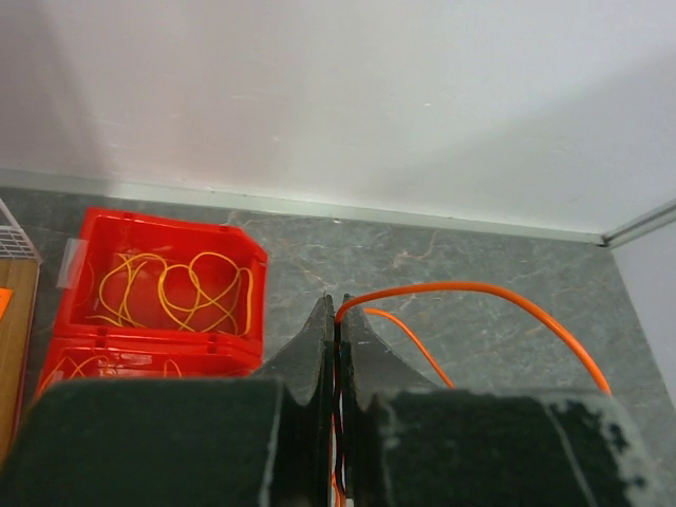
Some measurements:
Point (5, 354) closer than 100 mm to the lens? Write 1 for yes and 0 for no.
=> 0
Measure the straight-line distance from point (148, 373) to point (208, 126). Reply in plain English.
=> In the real scene, point (148, 373) and point (208, 126) are separated by 250 mm, point to point.
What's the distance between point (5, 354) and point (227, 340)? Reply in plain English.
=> The distance from point (5, 354) to point (227, 340) is 192 mm.
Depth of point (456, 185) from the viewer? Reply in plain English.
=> The depth of point (456, 185) is 598 mm.
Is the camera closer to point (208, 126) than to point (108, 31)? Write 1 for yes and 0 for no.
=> 0
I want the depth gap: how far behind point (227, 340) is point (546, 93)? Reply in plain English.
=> Along the viewing axis, point (546, 93) lies beyond point (227, 340) by 74 mm.
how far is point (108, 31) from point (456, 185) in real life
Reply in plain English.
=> The vector from point (456, 185) to point (108, 31) has a length of 451 mm.
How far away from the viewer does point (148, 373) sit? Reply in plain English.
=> The distance from the camera to point (148, 373) is 354 mm.
